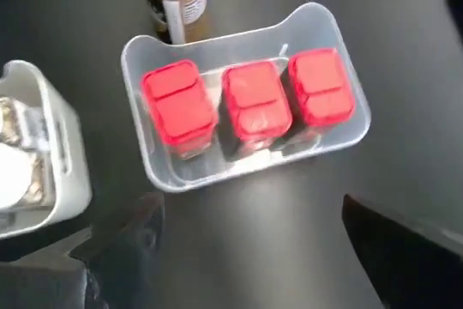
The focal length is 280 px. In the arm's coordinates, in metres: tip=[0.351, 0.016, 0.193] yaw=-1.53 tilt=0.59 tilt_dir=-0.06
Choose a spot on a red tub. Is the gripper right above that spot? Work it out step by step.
Red tub: pixel (243, 112)
Going straight down, the gripper lands at: (227, 213)
Gap right in the picture ≈ 0.007 m
Gap up in the picture ≈ 0.078 m
Picture right, in the arm's axes = (cos(yaw), sin(yaw)) = (cos(-1.53), sin(-1.53)) = (0.041, -0.999)
Picture up, in the arm's axes = (-sin(yaw), cos(yaw)) = (0.999, 0.041)
Move = gap right * picture right + gap up * picture up = 0.007 * (0.041, -0.999) + 0.078 * (0.999, 0.041) = (0.078, -0.004) m
New position = tip + move = (0.351, 0.016) + (0.078, -0.004) = (0.429, 0.012) m
Length of the move = sqrt(0.078^2 + (-0.004)^2) = 0.078 m
Lined up (within 0.02 m)? 0.078 >= 0.02, so no
